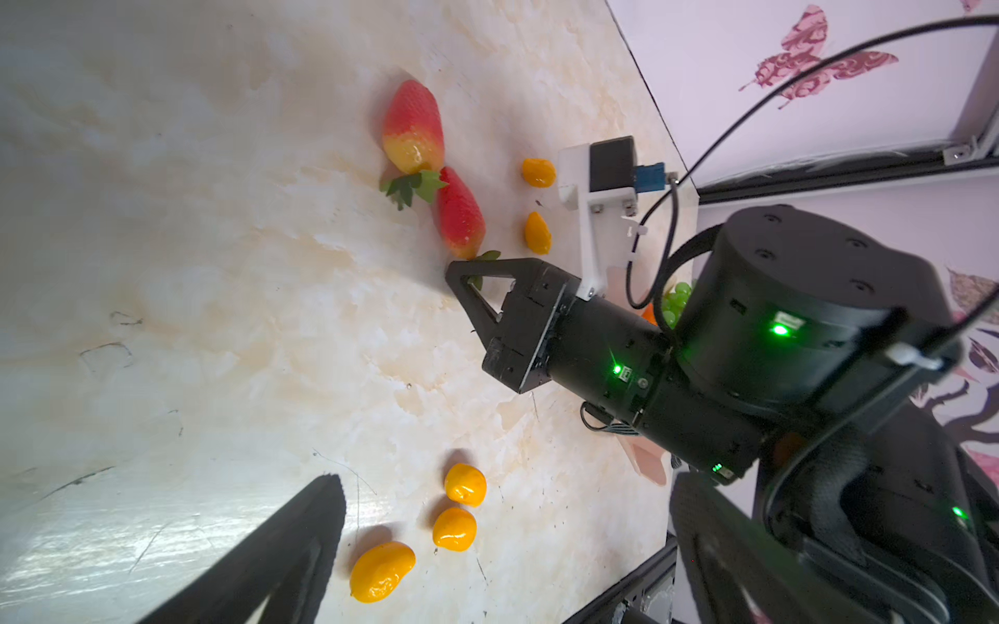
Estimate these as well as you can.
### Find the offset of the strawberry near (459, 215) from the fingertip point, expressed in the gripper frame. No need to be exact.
Left: 29 millimetres, up: 29 millimetres and forward: 173 millimetres.

